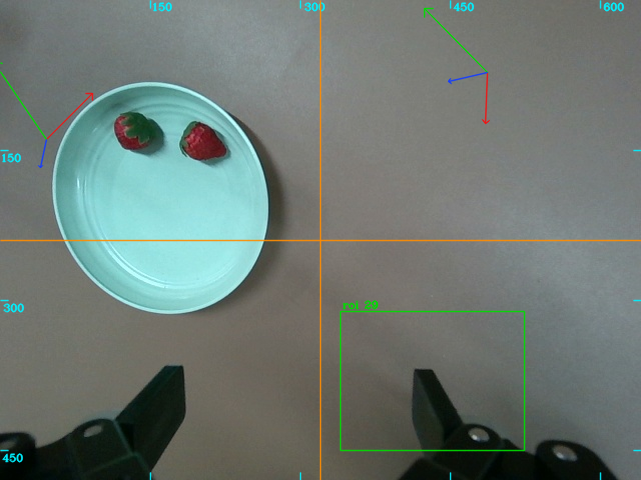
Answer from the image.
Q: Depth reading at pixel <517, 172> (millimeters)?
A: 314 millimeters
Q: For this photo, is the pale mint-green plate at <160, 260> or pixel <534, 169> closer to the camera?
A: Pixel <534, 169>
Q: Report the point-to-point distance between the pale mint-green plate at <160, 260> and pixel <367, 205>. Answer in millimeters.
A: 199 millimeters
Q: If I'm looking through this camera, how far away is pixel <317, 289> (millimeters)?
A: 355 millimeters
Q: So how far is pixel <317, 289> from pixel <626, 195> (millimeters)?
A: 264 millimeters
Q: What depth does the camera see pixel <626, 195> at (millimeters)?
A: 307 millimeters
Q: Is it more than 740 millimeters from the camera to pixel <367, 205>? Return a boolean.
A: False
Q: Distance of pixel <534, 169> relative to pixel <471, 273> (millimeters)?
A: 99 millimeters
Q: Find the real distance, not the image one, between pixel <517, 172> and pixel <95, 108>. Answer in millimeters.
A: 354 millimeters
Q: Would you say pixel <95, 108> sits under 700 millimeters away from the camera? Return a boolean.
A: True
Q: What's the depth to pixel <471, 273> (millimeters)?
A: 334 millimeters
